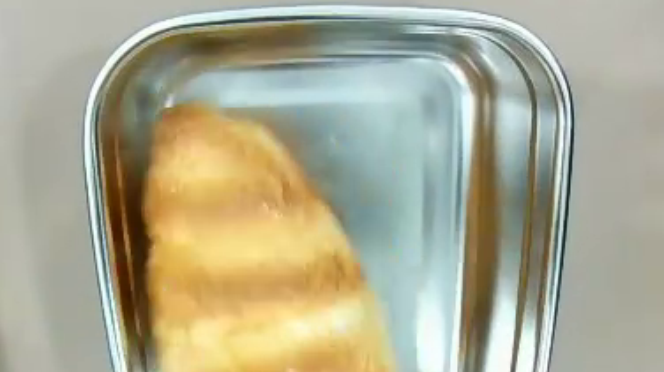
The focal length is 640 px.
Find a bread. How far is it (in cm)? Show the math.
Pixel: (271, 342)
Endpoints: (157, 371), (364, 277)
Size in the image = √((364 − 157)² + (371 − 277)²) = 227 px
True size ≈ 6.2 cm
Distance = focal length × true size ÷ size in the image = 640 × 6.2 ÷ 227 = 17.5 cm
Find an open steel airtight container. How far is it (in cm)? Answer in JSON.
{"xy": [544, 193], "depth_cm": 17.4}
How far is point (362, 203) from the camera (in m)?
0.219
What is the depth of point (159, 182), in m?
0.164
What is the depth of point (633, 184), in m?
0.227
